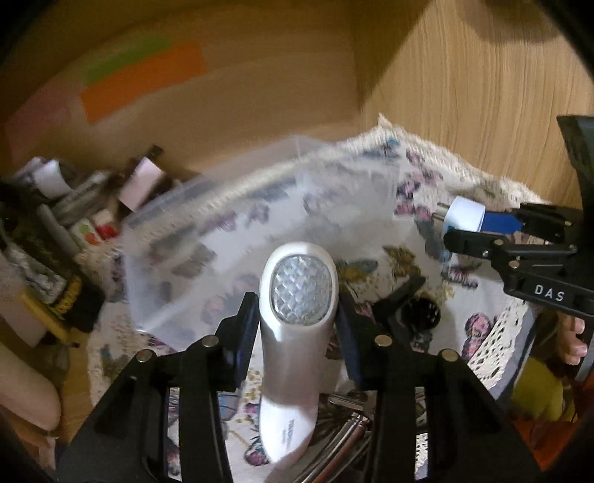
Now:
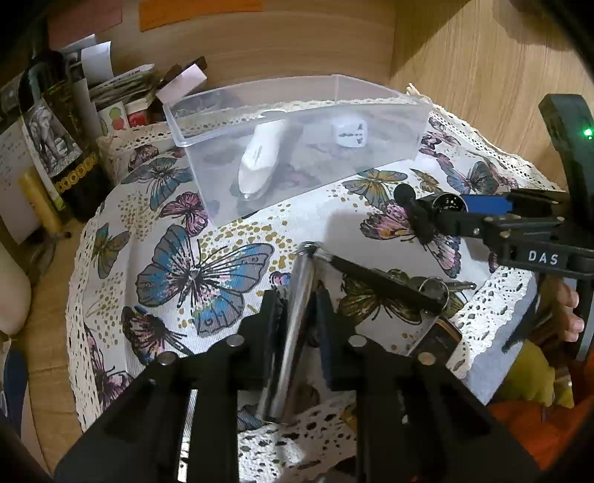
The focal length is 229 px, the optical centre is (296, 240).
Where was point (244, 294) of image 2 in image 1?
[227, 421]
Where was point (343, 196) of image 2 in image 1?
hidden
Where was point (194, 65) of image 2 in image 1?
[147, 160]
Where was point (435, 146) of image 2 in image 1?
[414, 195]
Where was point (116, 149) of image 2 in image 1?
[96, 261]
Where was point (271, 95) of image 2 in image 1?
[229, 181]
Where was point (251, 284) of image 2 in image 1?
[231, 413]
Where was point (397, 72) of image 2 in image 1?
[365, 103]
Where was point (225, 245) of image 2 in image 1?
hidden
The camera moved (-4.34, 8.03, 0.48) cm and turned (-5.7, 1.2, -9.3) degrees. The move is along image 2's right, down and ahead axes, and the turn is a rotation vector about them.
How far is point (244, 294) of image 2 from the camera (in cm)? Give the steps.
Same point in image 1: (227, 421)
Lens distortion: too large to triangulate
Depth ≈ 13.0 cm
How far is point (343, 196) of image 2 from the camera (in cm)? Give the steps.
Same point in image 1: hidden, so can't triangulate
Depth ≈ 18.6 cm
